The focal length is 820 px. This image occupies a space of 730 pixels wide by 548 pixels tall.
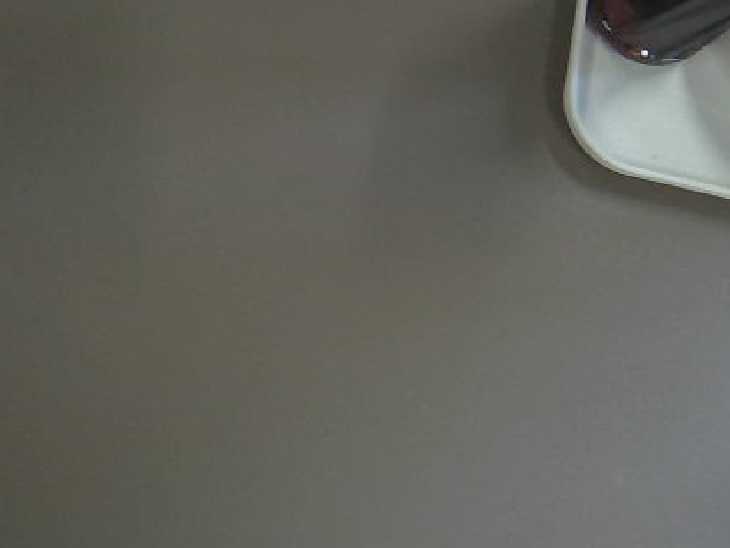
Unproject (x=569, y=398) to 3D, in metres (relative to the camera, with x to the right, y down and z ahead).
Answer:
(0.093, 0.057, 0.384)

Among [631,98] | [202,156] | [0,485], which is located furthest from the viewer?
[631,98]

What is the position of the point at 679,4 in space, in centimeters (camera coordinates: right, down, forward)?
(13.0, -11.2, 35.5)

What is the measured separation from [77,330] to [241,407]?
0.248ft

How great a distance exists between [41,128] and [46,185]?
25 mm

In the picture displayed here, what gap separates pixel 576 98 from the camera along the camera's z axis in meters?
0.40

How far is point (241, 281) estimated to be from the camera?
0.35 meters

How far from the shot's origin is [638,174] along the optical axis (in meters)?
0.39

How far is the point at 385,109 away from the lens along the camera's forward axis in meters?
0.38

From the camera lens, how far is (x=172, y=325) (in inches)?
13.51

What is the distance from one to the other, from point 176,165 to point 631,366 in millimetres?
227

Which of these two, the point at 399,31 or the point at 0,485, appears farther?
the point at 399,31

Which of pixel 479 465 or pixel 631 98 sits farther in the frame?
pixel 631 98

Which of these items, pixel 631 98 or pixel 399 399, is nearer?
pixel 399 399

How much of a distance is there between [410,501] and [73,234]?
0.602 feet

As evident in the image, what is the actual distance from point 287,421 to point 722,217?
234 millimetres

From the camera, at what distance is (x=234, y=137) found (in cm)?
36.0

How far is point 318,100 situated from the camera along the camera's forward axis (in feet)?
1.22

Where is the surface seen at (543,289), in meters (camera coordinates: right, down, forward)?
(0.081, 0.007, 0.387)

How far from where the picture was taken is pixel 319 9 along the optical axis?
37.8 cm

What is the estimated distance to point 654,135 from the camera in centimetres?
40.9

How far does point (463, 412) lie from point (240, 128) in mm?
160

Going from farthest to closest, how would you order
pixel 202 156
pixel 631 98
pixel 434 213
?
pixel 631 98
pixel 434 213
pixel 202 156
